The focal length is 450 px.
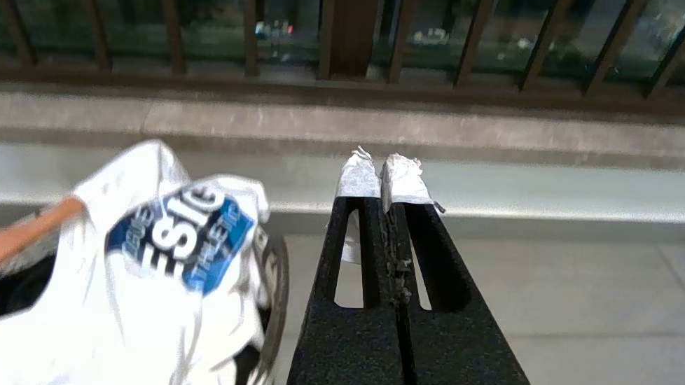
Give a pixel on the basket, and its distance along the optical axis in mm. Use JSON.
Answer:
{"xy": [275, 282], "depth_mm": 491}

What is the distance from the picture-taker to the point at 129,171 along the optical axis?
1.854 feet

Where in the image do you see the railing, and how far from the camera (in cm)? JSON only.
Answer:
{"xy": [344, 3], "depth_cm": 72.7}

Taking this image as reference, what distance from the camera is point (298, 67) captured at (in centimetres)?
83.4

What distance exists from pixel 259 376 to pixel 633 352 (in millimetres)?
740

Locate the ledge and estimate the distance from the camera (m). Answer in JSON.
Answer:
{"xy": [521, 132], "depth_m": 0.831}

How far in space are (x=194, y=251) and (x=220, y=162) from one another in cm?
39.6

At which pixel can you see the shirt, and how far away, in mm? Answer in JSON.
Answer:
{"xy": [121, 325], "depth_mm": 374}

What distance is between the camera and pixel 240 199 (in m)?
0.53

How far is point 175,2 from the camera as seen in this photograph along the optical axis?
0.71 m

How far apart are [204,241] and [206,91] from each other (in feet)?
1.37

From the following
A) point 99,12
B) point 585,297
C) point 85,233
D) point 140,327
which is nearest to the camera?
point 140,327

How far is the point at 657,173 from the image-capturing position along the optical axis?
89.1cm

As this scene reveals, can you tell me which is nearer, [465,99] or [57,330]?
[57,330]

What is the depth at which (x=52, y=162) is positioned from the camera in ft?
2.73

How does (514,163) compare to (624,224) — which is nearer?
(514,163)

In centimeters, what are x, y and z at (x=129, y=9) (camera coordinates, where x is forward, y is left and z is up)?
(74.7, 35.3, 30.4)

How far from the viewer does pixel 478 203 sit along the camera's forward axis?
92.8cm

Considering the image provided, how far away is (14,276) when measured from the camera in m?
0.52

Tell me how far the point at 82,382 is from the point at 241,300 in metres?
0.14

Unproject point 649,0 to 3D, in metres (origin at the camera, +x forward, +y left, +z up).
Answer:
(0.726, -0.495, 0.310)
